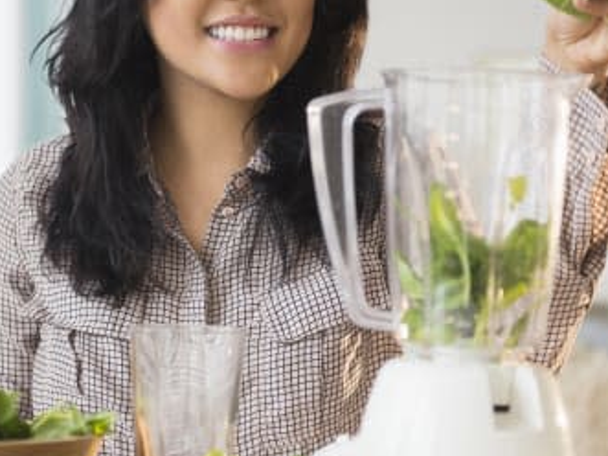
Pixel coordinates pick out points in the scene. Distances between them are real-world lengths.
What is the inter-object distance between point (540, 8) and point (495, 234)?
13.3 ft

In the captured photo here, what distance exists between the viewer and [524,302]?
1035 mm

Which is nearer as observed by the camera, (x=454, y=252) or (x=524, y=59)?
(x=454, y=252)

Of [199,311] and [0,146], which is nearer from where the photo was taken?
[199,311]

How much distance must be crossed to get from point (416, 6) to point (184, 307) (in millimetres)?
3599

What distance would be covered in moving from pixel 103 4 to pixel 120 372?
1.35ft

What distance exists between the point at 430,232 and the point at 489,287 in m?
0.06

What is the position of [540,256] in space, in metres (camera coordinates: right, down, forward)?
(0.17, 0.02, 1.04)

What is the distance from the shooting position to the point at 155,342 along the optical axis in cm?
100

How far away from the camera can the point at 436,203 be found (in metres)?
1.05

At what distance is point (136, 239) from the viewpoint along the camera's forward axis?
1.58 m

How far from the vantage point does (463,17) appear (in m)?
5.03

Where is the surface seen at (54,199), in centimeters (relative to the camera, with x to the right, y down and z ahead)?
(-29, -3, 166)

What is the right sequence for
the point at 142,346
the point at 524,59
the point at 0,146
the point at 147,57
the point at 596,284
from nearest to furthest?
the point at 142,346
the point at 596,284
the point at 147,57
the point at 0,146
the point at 524,59

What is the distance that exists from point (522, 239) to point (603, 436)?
2058 millimetres

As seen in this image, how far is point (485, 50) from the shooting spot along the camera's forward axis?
5.04 meters

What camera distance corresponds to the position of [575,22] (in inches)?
50.0

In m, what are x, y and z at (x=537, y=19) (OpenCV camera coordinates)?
(0.80, -0.72, 5.00)

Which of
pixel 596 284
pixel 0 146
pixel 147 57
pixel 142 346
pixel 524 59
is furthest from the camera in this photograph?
pixel 524 59

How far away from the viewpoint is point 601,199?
1357 millimetres

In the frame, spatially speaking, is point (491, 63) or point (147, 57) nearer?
point (147, 57)

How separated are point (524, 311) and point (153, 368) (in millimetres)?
265

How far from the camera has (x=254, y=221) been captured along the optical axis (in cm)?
162
